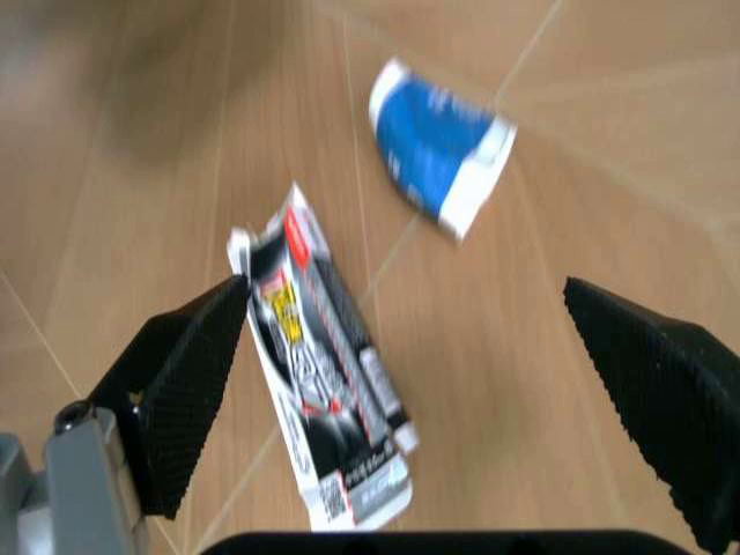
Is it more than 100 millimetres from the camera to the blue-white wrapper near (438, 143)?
Yes
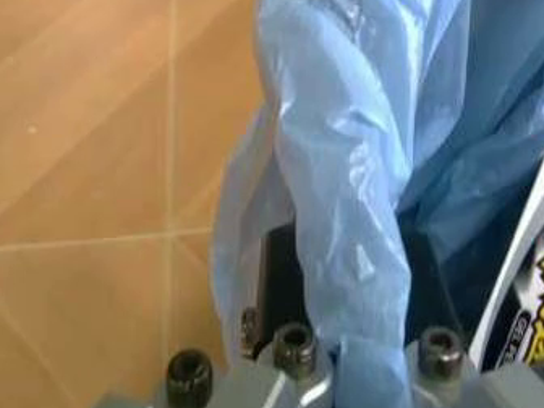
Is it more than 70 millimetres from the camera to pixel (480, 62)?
Yes
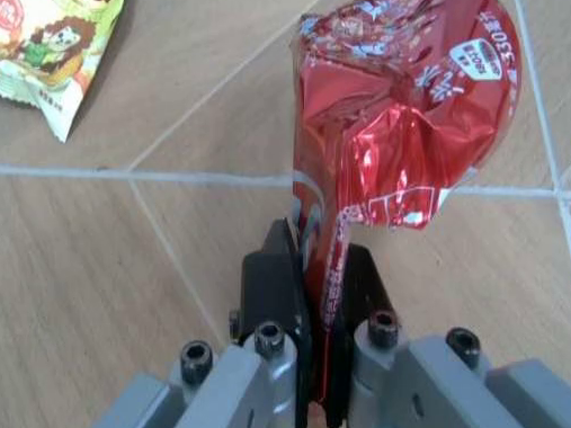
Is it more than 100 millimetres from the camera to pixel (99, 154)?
Yes
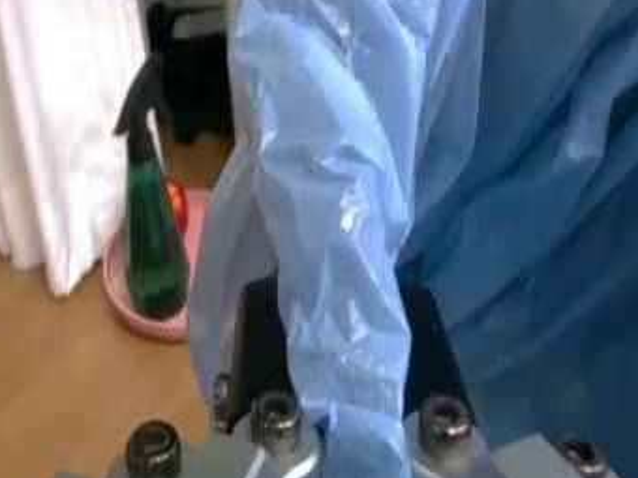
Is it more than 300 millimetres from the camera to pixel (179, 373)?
Yes
